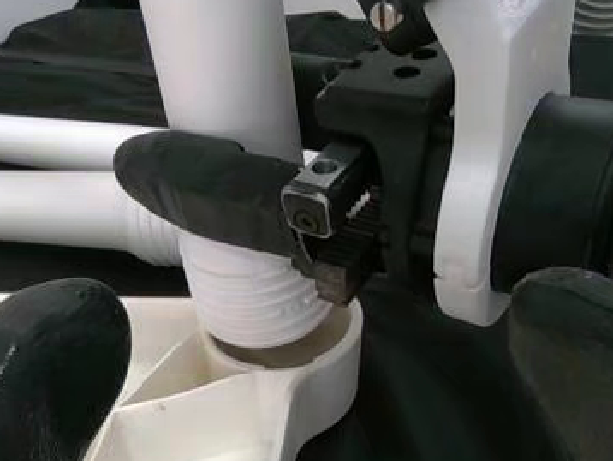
Distance from camera to the point at <160, 242>: does it exceed 40 cm? Return a boolean.
=> False
Please determine whether the point at <540, 350> is closer to the camera than the point at <386, 199>. Return a boolean.
=> True
Which sits further from the lens, the point at <345, 381> or the point at <122, 172>? Answer in a sentence.
=> The point at <345, 381>, it's more distant.
